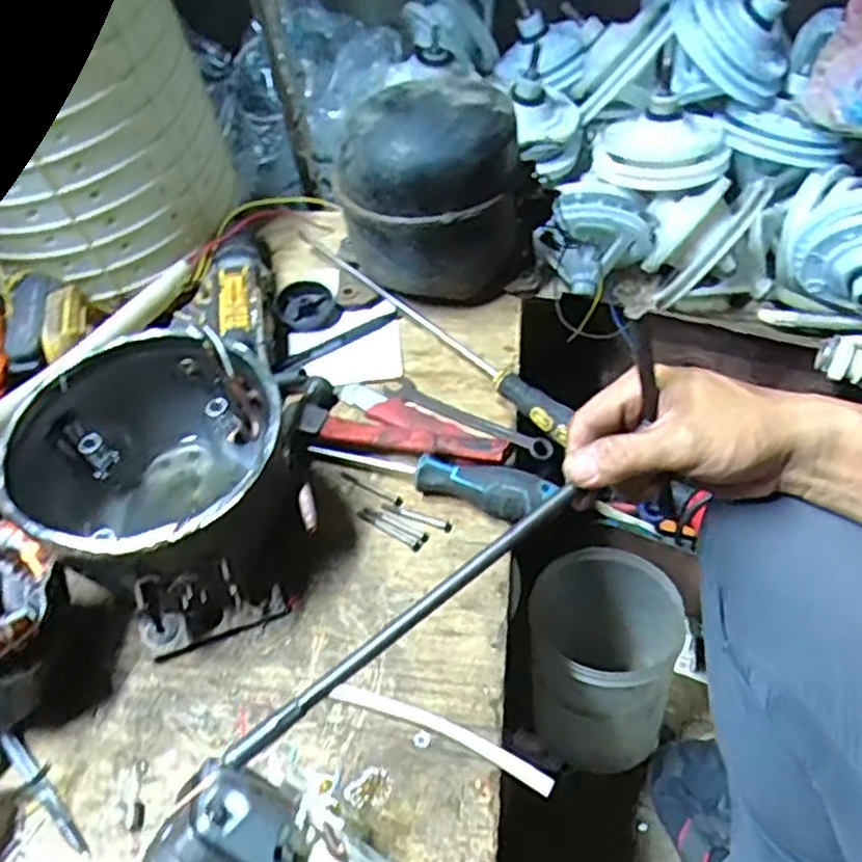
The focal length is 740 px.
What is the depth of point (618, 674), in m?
0.640
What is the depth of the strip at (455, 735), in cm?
46.3
